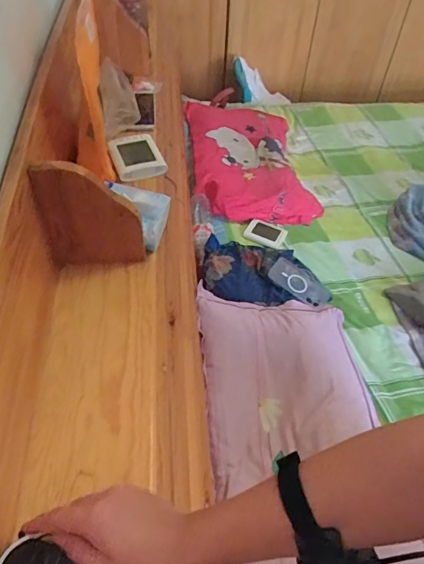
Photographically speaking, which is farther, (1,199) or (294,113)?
(294,113)

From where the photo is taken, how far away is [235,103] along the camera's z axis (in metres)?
1.786

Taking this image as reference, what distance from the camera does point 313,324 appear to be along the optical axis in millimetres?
1071

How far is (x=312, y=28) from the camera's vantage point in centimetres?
165.1

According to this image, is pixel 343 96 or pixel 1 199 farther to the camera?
pixel 343 96

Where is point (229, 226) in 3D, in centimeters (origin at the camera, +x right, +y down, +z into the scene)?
(5.1, -16.3, 131.5)

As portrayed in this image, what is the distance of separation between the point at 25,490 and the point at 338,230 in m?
1.156

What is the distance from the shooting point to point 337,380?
97.7 cm

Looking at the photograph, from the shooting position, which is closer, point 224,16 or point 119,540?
point 119,540

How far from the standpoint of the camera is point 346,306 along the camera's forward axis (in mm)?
1177

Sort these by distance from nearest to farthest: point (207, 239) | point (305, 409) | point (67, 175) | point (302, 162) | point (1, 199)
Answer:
point (1, 199), point (67, 175), point (305, 409), point (207, 239), point (302, 162)

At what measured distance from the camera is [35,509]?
0.473 m

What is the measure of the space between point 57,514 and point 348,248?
3.637ft

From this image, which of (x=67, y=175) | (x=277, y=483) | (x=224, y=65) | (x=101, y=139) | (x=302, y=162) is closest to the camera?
(x=277, y=483)

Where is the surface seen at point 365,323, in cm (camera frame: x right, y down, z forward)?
(39.8, 10.9, 115.1)

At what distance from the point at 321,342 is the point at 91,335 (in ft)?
1.992

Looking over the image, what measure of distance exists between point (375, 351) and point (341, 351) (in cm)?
11.8

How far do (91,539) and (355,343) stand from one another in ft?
2.834

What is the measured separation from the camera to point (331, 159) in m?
1.642

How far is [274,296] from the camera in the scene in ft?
3.725

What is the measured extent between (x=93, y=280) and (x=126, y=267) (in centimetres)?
5.5

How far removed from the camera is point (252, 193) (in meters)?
1.371

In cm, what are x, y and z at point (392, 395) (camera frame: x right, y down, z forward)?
(41.8, 26.2, 102.6)
